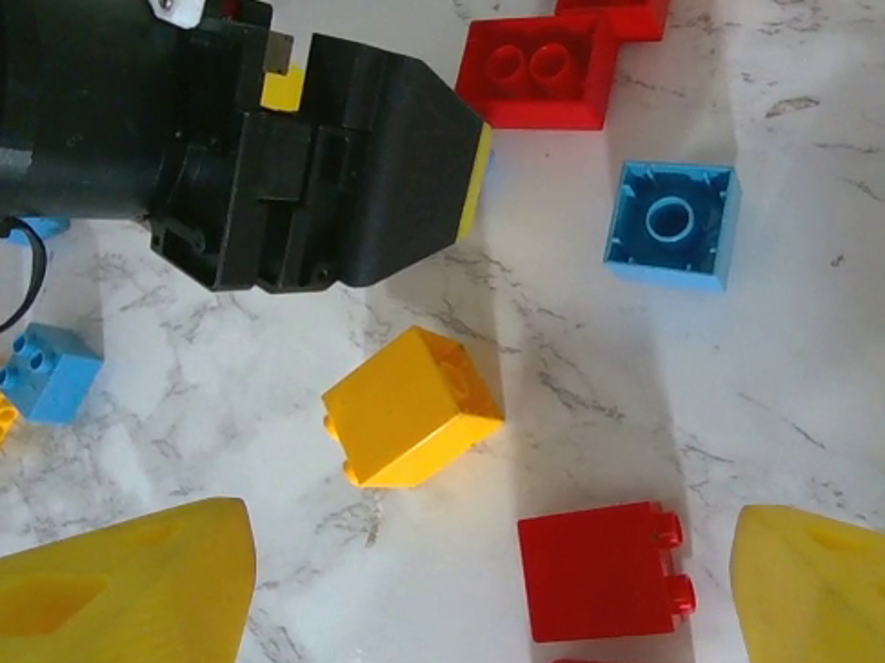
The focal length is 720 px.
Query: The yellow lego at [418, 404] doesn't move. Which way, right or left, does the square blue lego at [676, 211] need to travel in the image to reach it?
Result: left
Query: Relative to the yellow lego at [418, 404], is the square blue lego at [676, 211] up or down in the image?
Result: up
